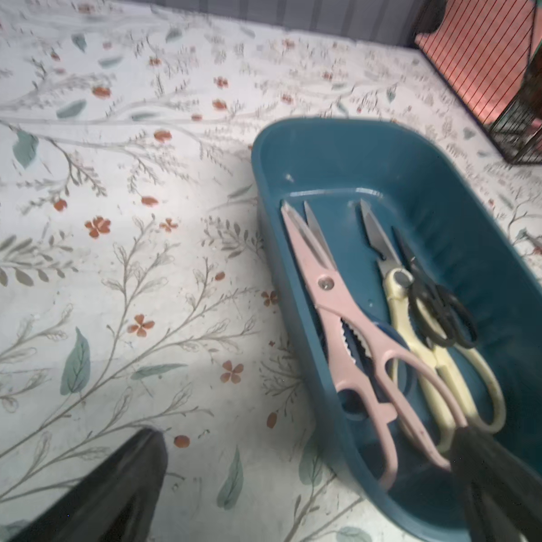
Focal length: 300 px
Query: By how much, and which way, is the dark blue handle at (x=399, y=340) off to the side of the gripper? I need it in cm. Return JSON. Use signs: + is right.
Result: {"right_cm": 7}
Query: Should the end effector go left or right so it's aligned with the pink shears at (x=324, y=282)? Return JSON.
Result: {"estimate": "right"}
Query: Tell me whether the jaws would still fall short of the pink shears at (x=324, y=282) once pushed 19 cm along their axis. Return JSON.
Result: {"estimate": false}
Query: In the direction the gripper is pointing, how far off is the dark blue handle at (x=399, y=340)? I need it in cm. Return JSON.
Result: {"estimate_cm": 10}
